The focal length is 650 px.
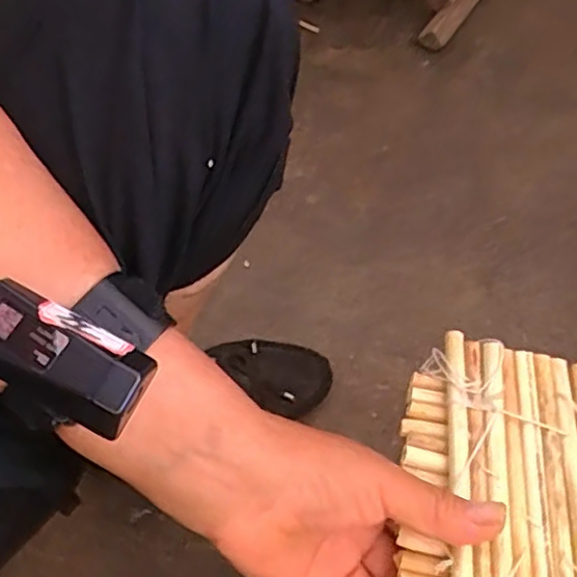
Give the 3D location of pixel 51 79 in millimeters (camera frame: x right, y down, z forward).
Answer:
(-108, -96, 285)

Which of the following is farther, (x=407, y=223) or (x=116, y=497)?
(x=407, y=223)

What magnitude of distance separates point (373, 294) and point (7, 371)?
49.7 centimetres

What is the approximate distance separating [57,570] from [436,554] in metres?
0.375

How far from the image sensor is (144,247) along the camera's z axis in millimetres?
314

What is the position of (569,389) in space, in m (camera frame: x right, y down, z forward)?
(0.144, 0.051, 0.347)

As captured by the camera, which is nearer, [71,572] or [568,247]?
[71,572]

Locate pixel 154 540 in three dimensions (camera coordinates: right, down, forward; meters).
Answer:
(-0.118, 0.217, 0.573)

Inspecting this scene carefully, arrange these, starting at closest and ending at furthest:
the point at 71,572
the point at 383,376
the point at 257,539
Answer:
the point at 257,539, the point at 71,572, the point at 383,376

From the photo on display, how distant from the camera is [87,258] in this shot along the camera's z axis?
0.920 feet

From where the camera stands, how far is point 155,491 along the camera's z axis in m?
0.283

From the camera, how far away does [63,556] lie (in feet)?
1.842

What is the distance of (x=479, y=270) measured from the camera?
695 millimetres

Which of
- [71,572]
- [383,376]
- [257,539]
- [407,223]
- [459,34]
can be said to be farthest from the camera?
[459,34]

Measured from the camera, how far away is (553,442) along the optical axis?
335 millimetres

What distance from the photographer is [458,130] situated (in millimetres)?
796

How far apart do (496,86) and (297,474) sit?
689 millimetres

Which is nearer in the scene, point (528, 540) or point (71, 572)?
point (528, 540)

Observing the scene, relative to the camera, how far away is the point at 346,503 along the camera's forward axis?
289 mm

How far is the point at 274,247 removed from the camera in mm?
719

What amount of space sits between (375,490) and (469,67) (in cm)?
68.4

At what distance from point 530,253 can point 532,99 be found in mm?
232

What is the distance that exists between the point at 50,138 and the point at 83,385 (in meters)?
0.125
